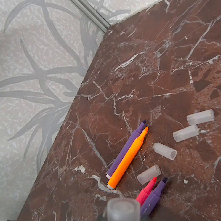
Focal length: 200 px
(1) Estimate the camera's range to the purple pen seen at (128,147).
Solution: ~36.9cm
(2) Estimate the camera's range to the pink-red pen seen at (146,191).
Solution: ~29.9cm
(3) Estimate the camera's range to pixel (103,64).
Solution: ~64.7cm
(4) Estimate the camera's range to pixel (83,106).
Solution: ~62.0cm
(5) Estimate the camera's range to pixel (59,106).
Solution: ~73.6cm
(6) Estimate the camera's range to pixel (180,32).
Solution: ~42.6cm
